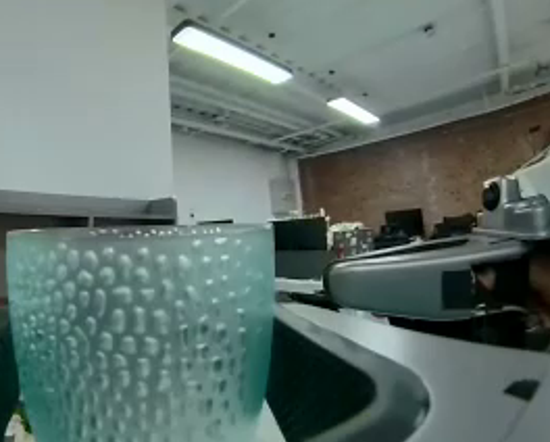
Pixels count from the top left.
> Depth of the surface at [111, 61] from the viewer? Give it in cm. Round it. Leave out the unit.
81
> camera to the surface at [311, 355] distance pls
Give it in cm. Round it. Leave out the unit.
10
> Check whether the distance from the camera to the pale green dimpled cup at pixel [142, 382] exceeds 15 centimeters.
No
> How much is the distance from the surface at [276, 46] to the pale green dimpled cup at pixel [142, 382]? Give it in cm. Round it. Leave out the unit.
319
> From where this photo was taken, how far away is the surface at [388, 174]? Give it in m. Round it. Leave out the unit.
5.27
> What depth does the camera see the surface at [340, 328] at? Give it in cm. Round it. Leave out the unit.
11
